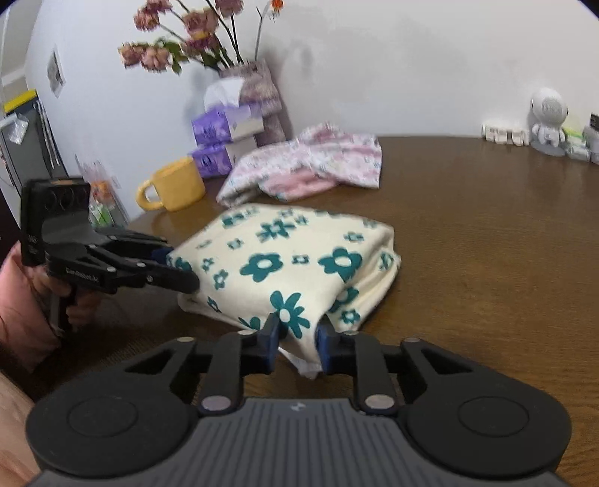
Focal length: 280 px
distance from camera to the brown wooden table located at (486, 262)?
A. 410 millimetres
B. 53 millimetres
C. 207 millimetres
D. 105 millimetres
C.
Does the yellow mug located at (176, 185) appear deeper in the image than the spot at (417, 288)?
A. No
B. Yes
B.
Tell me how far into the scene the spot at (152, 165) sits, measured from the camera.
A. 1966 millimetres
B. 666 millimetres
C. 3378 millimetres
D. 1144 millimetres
D.
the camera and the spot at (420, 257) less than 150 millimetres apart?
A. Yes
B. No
B.
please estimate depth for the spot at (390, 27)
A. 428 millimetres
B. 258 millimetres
A.
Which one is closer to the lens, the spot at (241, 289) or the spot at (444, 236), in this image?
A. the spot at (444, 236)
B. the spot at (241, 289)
B.
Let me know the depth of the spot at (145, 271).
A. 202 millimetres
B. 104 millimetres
A.
